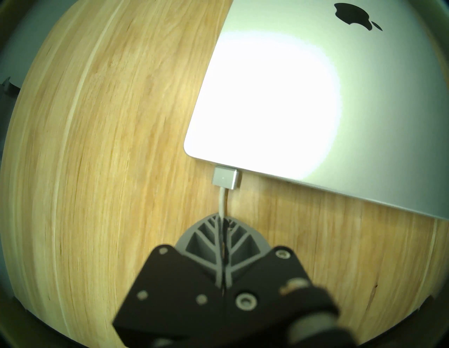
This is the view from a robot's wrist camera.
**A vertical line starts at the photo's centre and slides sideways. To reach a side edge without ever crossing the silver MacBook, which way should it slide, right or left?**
Left.

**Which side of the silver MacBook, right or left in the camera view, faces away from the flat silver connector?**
Right.

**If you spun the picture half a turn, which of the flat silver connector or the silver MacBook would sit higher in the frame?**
The flat silver connector.

